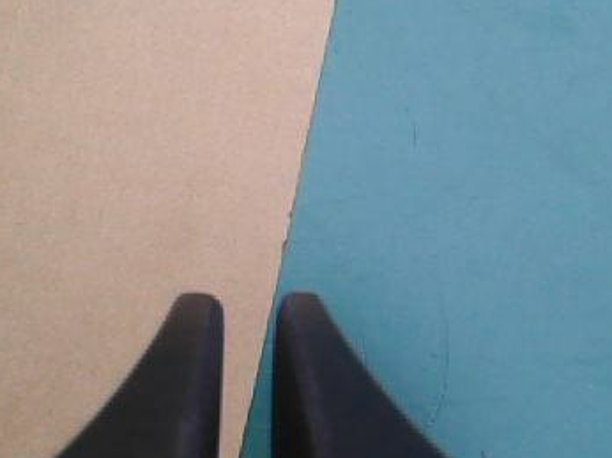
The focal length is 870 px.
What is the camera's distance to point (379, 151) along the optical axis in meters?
0.272

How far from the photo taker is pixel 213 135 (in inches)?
10.67

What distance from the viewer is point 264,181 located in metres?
0.269

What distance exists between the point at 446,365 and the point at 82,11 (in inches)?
6.23

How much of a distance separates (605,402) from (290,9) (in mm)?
149

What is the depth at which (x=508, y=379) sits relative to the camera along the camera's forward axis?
264 mm

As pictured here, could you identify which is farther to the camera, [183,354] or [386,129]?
[386,129]

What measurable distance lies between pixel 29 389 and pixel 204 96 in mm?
103

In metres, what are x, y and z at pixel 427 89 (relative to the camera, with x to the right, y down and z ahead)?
(0.038, -0.044, 0.274)

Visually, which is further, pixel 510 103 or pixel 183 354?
pixel 510 103

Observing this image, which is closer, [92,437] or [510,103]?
[92,437]

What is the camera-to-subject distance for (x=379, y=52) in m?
0.276

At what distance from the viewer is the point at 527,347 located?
0.870ft

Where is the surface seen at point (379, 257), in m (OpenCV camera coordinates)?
(0.022, 0.008, 0.268)

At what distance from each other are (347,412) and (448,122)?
0.194 m

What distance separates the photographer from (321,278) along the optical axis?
0.877 ft

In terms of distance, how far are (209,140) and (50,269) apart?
63 mm

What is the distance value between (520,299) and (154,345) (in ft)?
0.600

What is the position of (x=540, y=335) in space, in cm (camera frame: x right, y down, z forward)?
(6.7, 3.0, 26.6)

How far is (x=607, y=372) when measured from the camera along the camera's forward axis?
265 mm

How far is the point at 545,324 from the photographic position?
0.873 ft
